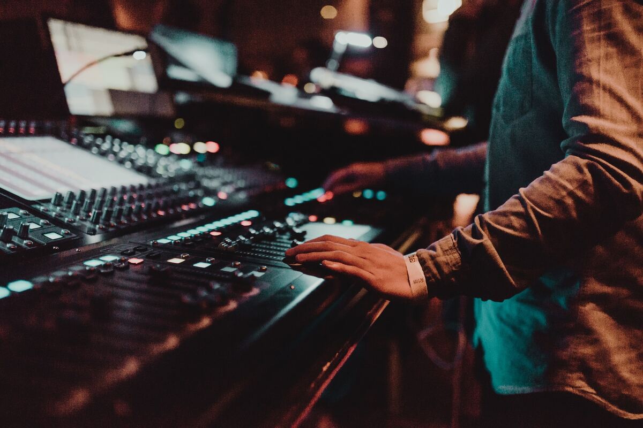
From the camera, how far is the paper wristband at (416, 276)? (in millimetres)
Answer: Approx. 714 millimetres.
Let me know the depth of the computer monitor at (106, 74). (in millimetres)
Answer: Approx. 1172 millimetres.
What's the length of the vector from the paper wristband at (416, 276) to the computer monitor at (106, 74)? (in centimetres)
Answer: Approx. 89.9 centimetres.
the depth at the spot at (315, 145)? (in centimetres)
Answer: Approx. 148.8 centimetres.
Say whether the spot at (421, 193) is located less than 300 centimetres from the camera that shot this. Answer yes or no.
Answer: Yes.
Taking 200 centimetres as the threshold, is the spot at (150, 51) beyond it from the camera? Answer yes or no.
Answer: No.
